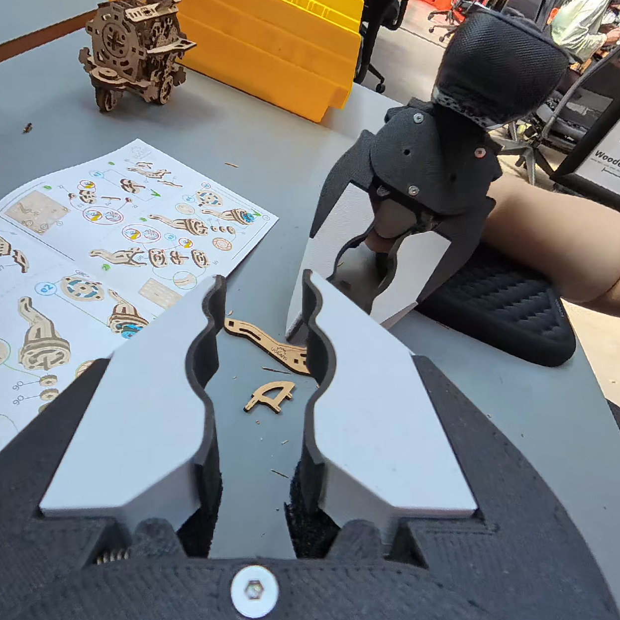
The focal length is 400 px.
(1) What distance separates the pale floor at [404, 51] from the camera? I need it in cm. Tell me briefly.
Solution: Approximately 440.7 centimetres.
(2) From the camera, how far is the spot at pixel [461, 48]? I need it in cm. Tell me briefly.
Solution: Somewhere near 16.5 centimetres.
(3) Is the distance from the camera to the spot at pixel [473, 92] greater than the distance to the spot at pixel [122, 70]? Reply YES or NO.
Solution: NO
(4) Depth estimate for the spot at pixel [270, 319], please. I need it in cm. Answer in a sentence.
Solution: It's roughly 26.5 centimetres from the lens.
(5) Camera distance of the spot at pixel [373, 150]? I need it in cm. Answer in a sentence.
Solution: It's 24.2 centimetres away.
